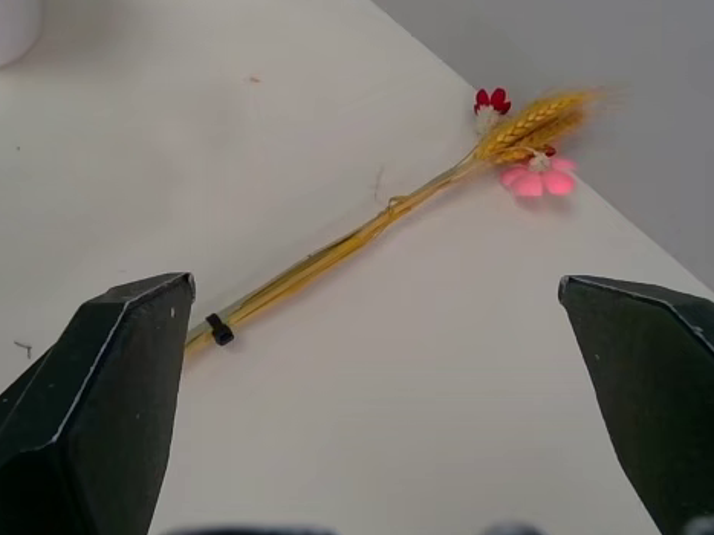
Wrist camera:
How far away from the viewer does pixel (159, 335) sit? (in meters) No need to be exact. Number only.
0.09
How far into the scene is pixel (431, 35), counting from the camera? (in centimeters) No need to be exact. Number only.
44
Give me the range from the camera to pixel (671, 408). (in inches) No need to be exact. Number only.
3
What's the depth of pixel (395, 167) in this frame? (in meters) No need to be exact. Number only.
0.38
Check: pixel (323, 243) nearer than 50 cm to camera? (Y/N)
Y
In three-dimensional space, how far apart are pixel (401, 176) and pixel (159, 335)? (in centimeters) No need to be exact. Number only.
30
